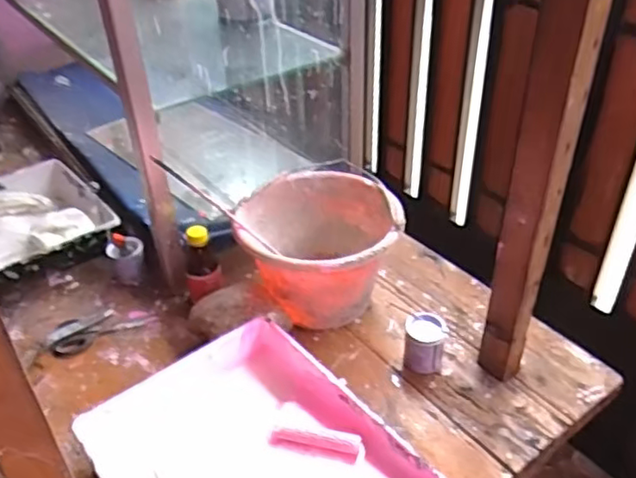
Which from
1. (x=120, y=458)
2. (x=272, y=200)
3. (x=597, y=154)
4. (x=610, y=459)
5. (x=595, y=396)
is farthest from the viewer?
(x=610, y=459)

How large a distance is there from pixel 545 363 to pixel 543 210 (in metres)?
0.289

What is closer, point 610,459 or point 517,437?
point 517,437

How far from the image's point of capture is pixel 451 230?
5.367ft

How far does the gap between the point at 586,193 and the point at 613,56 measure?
290 millimetres

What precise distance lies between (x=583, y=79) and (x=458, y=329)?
1.477 feet

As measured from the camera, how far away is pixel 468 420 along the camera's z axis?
32.08 inches

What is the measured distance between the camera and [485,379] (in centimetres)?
87.0

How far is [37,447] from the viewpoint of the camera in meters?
0.404

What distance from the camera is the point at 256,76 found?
941 millimetres

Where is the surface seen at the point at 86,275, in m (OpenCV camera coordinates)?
(-0.402, 0.064, 1.074)

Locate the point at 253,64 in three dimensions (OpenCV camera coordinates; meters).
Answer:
(-0.096, -0.262, 0.928)

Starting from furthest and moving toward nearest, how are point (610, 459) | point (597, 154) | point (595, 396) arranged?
point (610, 459)
point (597, 154)
point (595, 396)

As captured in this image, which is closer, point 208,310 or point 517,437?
point 517,437

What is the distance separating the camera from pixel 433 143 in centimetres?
157.5

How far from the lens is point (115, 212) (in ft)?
3.722

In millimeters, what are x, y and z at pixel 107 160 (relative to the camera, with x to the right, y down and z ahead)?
(-425, -157, 1248)

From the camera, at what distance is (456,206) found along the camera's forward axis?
1.605 m

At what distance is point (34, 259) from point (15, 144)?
631mm

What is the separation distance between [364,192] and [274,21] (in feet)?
0.977

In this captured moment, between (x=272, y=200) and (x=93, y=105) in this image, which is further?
(x=93, y=105)

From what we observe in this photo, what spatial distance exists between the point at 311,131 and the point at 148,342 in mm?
434

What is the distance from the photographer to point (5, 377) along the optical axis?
13.89 inches
